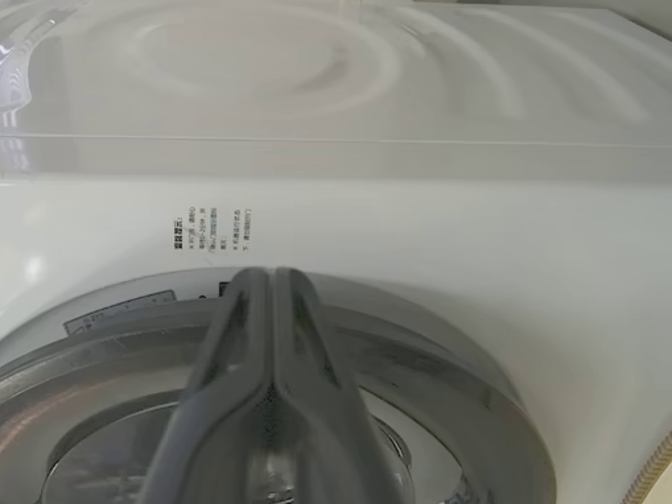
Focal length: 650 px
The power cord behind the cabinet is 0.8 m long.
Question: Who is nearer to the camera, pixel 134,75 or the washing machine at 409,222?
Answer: the washing machine at 409,222

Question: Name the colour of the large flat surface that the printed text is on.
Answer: White

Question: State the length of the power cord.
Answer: The power cord is 0.8 m long.

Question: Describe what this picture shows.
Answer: A grey gripper is in front of the round door of a white front-loading washing machine, with a small block of printed text above the door.

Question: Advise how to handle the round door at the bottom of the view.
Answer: Grip its edge and pull gently

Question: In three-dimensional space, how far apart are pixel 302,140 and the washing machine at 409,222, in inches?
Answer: about 3.2 in

